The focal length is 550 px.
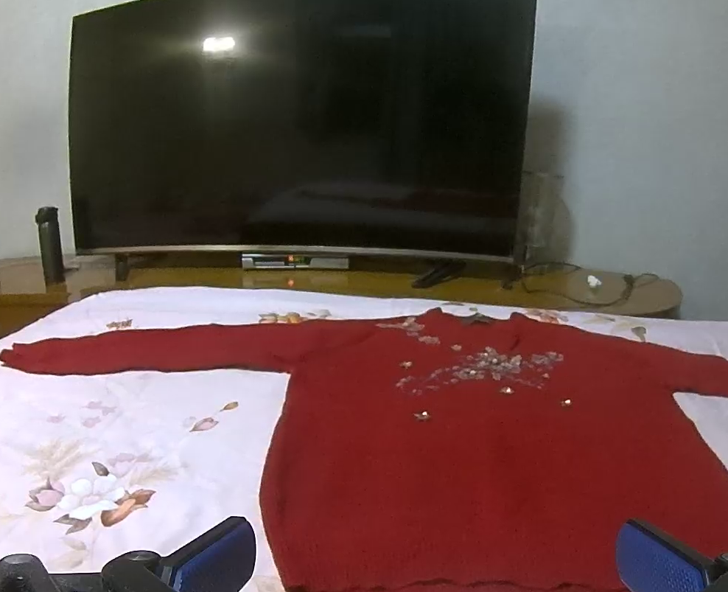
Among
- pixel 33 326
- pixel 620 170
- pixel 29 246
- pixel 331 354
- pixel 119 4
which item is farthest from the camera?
pixel 29 246

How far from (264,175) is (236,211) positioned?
0.119 metres

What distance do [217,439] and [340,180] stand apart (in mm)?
915

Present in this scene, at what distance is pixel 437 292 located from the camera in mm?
1230

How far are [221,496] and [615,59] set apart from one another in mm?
1511

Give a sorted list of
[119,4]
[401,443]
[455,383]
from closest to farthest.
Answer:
1. [401,443]
2. [455,383]
3. [119,4]

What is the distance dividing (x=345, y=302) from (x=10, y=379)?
0.508m

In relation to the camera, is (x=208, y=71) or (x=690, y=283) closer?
(x=208, y=71)

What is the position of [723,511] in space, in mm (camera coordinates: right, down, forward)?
(288, 166, 353)

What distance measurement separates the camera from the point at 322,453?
1.477 feet

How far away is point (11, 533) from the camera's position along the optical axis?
1.103 feet

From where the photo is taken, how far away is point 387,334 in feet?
2.405

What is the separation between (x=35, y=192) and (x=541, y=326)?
5.798 feet

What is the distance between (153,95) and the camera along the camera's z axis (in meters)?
1.288

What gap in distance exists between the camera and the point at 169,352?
0.650 meters

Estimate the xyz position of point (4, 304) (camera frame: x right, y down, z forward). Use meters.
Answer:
(-1.023, -0.024, 1.329)

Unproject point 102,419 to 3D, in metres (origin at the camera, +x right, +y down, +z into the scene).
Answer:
(-0.268, 0.112, 0.507)

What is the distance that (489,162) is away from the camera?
1.243 m

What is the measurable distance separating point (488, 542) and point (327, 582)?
0.375 ft

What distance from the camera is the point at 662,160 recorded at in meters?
1.418

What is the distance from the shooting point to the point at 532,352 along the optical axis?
68.5 centimetres

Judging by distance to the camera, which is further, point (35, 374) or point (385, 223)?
point (385, 223)

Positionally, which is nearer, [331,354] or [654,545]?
[654,545]
